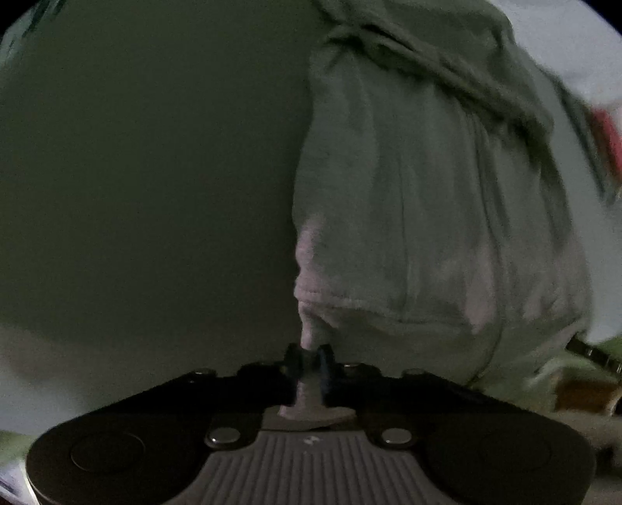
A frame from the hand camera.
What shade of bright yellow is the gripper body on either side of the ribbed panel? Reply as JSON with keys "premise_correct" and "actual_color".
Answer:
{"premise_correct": false, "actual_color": "black"}
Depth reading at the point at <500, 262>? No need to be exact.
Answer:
Approximately 8 inches.
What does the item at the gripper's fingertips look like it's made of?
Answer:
Soft fabric
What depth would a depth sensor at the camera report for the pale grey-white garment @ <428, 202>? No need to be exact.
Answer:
Approximately 8 inches.
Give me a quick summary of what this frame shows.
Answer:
A black and grey gripper is at the edge of a piece of pale greyish clothing lying partly folded on a plain light surface, in dim light.
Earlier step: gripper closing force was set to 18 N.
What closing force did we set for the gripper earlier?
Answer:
The gripper closing force was set to 18 N.
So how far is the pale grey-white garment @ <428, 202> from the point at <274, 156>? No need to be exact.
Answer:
Approximately 4 inches.
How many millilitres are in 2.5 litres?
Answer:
There are 2500 millilitres in 2.5 litres.
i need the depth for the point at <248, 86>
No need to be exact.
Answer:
Approximately 6 inches.
